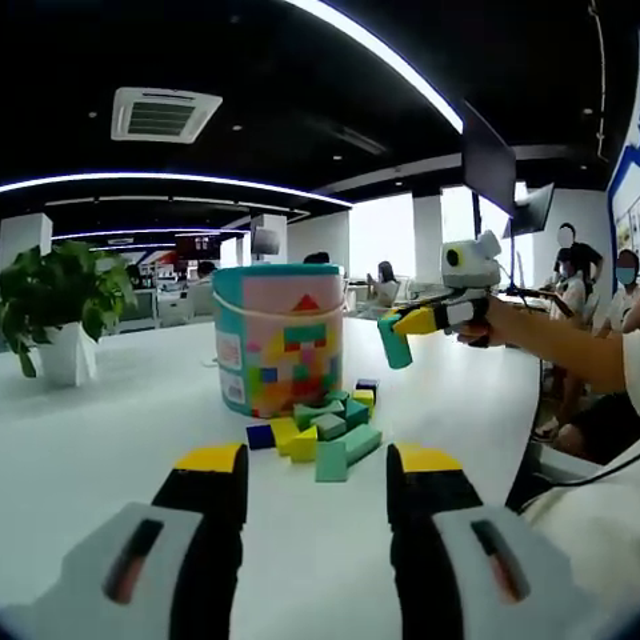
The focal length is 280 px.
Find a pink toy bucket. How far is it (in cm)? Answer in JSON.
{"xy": [276, 339], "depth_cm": 34.4}
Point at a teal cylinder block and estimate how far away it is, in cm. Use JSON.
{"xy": [395, 340], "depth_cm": 29.8}
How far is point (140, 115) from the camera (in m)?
1.598
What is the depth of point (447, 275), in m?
0.347
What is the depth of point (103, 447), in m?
0.252
